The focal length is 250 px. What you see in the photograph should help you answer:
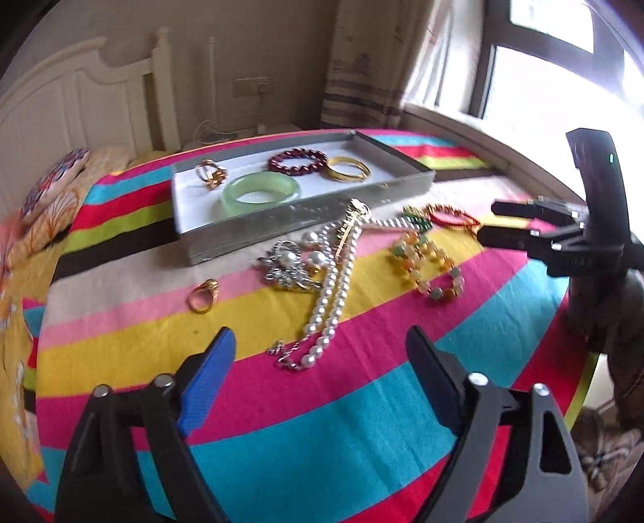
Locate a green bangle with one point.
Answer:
[261, 194]

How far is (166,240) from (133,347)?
110mm

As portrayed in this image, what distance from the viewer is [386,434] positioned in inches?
4.20

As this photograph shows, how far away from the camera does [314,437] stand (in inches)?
4.15

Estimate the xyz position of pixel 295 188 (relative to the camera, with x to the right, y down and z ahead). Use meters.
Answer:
(-0.025, -0.073, 0.231)

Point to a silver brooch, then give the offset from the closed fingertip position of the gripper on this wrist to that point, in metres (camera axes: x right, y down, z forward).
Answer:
(284, 268), offset (-0.026, -0.032, 0.046)

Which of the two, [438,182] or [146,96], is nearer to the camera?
[438,182]

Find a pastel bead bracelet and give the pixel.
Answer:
(429, 268)

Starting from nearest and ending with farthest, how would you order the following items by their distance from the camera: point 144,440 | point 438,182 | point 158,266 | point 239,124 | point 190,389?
point 190,389
point 144,440
point 158,266
point 438,182
point 239,124

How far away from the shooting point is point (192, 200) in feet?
0.806

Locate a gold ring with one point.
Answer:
(203, 296)

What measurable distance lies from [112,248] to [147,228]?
47 mm

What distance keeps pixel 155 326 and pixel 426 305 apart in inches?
7.62

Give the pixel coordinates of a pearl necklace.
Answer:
[334, 290]

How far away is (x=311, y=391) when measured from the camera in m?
0.124

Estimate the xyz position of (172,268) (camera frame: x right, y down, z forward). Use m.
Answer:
(-0.122, 0.003, 0.179)

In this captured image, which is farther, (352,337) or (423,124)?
(423,124)

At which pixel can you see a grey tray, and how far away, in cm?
(304, 222), 21.5 cm

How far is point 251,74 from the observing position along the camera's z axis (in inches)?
31.69

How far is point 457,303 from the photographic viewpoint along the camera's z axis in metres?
0.172

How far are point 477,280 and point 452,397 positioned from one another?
0.164m

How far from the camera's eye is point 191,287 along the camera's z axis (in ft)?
0.548

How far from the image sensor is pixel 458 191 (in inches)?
12.35
